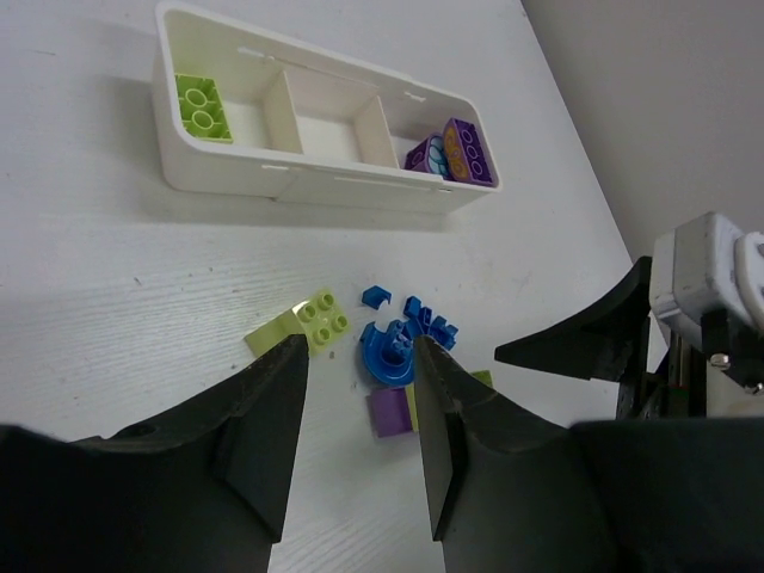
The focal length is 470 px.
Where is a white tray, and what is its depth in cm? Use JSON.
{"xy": [325, 124], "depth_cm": 38.8}
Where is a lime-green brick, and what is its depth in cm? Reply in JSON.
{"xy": [319, 319], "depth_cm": 28.3}
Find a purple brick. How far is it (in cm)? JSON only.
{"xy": [468, 166], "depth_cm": 40.2}
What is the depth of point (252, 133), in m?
0.34
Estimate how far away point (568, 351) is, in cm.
28.6
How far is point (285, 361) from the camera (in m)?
0.12
